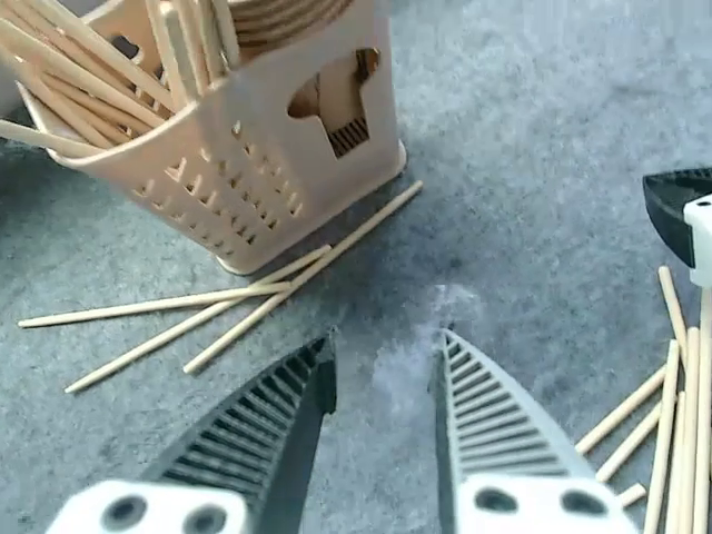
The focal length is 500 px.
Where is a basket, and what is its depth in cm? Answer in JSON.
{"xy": [243, 171], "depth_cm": 23.4}
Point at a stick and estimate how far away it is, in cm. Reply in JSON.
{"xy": [414, 189], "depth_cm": 32.1}
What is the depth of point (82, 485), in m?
0.302
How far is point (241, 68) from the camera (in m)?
0.182
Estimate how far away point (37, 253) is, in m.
0.359
